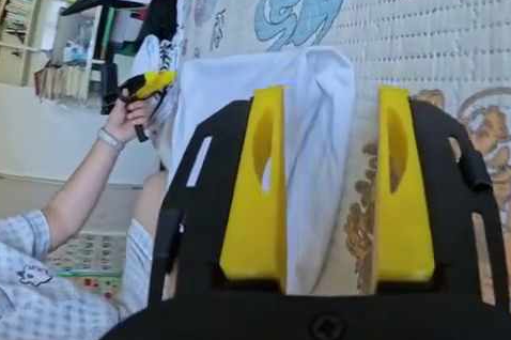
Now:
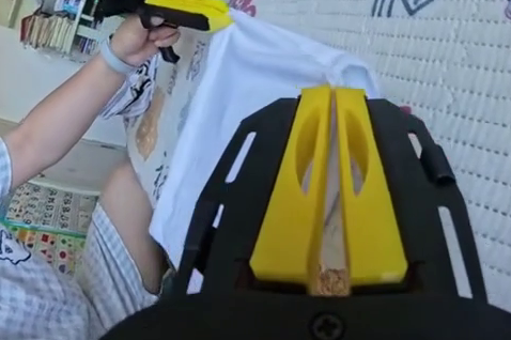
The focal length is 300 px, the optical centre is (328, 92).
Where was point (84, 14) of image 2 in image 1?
[95, 59]
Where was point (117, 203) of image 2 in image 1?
[153, 206]
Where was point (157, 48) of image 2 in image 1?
moved
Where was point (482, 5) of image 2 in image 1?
out of view
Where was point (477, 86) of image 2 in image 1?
out of view
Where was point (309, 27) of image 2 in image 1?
out of view
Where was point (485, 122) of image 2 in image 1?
out of view
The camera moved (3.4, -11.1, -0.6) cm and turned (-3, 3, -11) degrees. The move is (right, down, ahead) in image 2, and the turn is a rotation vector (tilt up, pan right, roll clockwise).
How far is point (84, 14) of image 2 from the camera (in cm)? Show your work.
In image 1: (95, 59)
Lens distortion: too large to triangulate
Estimated depth ≈ 177.8 cm
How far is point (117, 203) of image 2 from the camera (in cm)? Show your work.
In image 1: (153, 206)
Lens distortion: too large to triangulate
Estimated depth ≈ 54.0 cm
